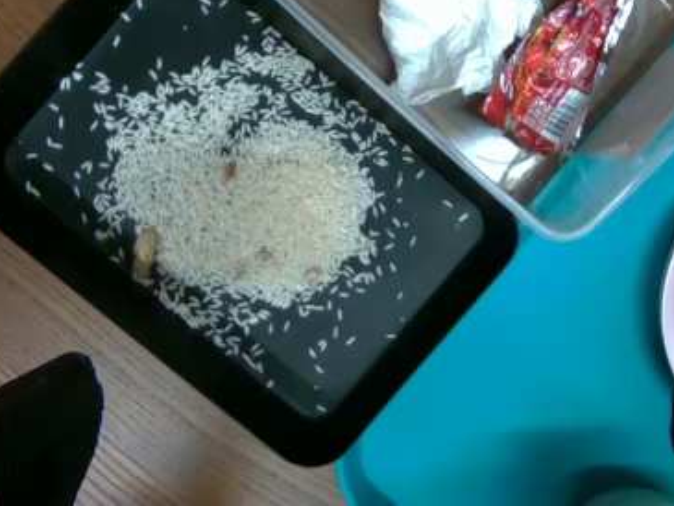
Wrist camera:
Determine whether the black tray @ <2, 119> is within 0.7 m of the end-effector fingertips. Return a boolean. true
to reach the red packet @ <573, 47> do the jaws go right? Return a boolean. true
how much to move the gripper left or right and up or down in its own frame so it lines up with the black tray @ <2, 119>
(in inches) left by 8.5 in, down by 1.8 in
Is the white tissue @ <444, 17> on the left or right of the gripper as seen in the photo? right
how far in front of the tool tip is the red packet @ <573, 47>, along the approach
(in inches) around 9.6 in
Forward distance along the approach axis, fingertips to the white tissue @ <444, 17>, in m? around 0.246 m
